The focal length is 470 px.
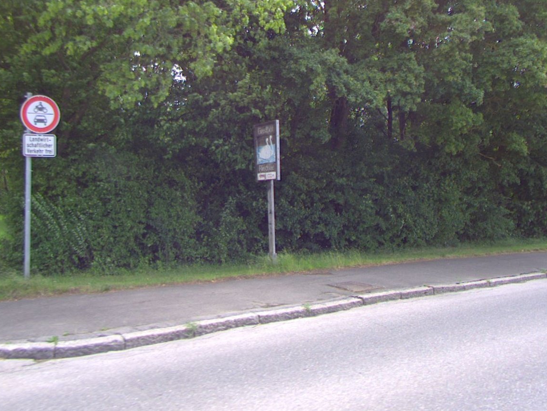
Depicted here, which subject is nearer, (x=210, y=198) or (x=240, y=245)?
(x=240, y=245)

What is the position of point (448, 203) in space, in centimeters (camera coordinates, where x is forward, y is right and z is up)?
(1571, 539, 8)

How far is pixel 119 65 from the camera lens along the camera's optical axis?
20.8 feet

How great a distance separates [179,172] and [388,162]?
258 inches

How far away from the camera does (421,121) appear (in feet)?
45.8

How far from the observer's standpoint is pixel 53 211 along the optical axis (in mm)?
9512

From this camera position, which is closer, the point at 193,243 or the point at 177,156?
the point at 193,243

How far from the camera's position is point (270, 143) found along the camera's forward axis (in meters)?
9.41

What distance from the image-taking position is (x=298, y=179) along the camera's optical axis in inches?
518

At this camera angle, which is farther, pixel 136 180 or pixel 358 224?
pixel 358 224

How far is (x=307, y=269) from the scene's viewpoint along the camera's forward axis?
9363mm

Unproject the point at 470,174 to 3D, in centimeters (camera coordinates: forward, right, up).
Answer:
(1549, 594, 93)

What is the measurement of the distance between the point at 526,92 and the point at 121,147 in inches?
402

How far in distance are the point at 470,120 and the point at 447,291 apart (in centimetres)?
550

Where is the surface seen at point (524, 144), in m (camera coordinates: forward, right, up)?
(16.44, 7.95, 1.91)

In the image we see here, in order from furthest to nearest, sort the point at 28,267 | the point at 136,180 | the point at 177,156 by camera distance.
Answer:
the point at 177,156, the point at 136,180, the point at 28,267

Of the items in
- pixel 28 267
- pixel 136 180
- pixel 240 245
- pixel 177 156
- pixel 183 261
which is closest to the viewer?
pixel 28 267

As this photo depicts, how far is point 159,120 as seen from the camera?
10.9 meters

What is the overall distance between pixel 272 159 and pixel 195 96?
2.25 meters

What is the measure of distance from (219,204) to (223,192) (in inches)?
63.5

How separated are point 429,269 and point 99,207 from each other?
6966 millimetres

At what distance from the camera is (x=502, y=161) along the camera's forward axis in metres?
16.4

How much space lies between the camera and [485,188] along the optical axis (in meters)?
18.3
